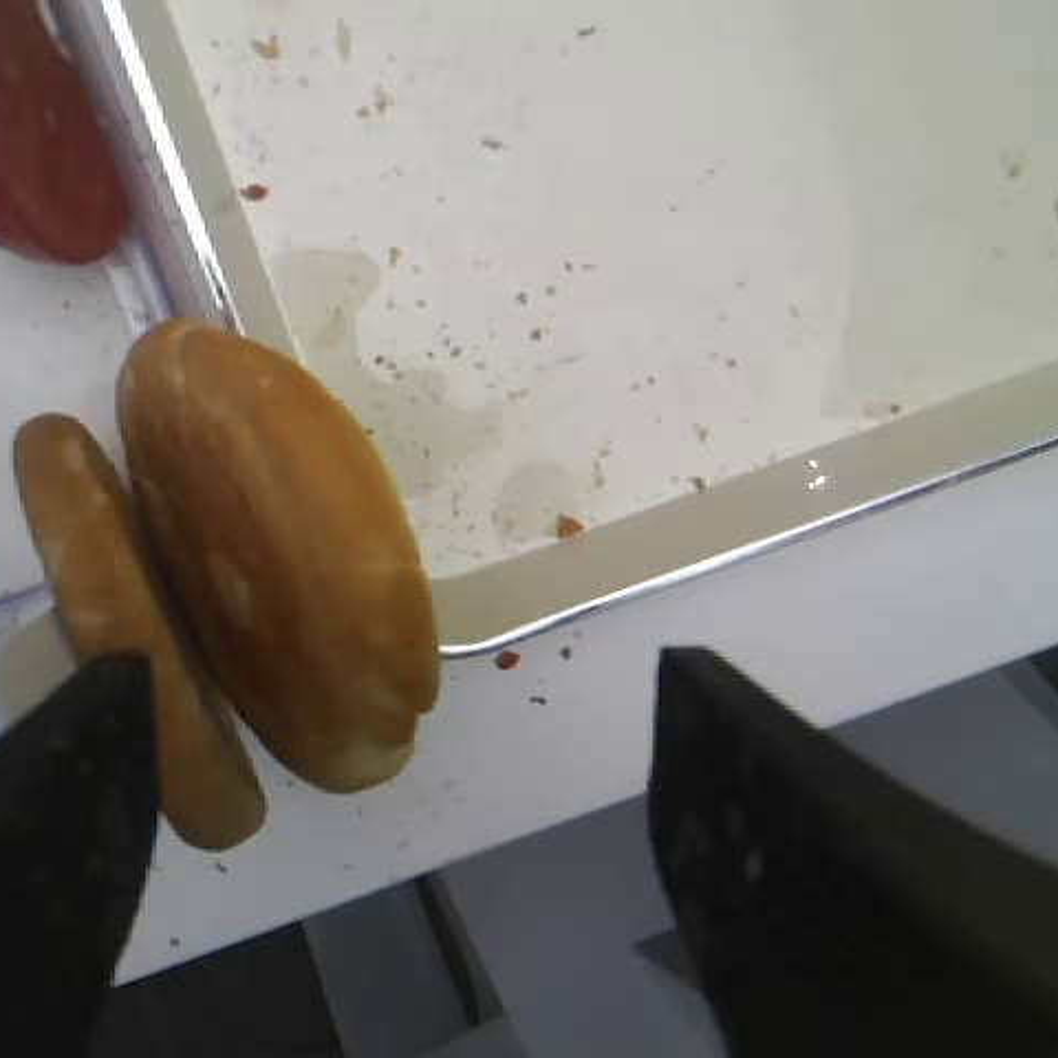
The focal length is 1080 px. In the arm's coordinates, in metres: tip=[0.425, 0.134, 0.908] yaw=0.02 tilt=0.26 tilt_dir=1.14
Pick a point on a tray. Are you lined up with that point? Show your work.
Tray: at (750, 519)
Spot straight below the gripper: (370, 624)
Gap right in the image ≈ 0.092 m
Gap up in the image ≈ 0.001 m
Image right, in the arm's axes = (cos(yaw), sin(yaw)) = (cos(0.02), sin(0.02)) = (1.000, 0.020)
Image up, in the arm's axes = (-sin(yaw), cos(yaw)) = (-0.020, 1.000)
Move = gap right × image right + gap up × image up = 0.092 × (1.000, 0.020) + 0.001 × (-0.020, 1.000) = (0.092, 0.003) m
Goal = tip + move = (0.425, 0.134) + (0.092, 0.003) = (0.517, 0.137) m
Distance to move = √(0.092² + 0.003²) = 0.092 m
Lined up (within 0.02 m)? 0.092 ≥ 0.02, so no
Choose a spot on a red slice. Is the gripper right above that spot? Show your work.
Red slice: at (3, 109)
Spot straight below the gripper: (370, 624)
Gap right in the image ≈ -0.057 m
Gap up in the image ≈ 0.082 m
Image right, in the arm's axes = (cos(yaw), sin(yaw)) = (cos(0.02), sin(0.02)) = (1.000, 0.020)
Image up, in the arm's axes = (-sin(yaw), cos(yaw)) = (-0.020, 1.000)
Move = gap right × image right + gap up × image up = -0.057 × (1.000, 0.020) + 0.082 × (-0.020, 1.000) = (-0.059, 0.081) m
Goal = tip + move = (0.425, 0.134) + (-0.059, 0.081) = (0.366, 0.215) m
Distance to move = √((-0.059)² + 0.081²) = 0.100 m
Lined up (within 0.02 m)? 0.100 ≥ 0.02, so no
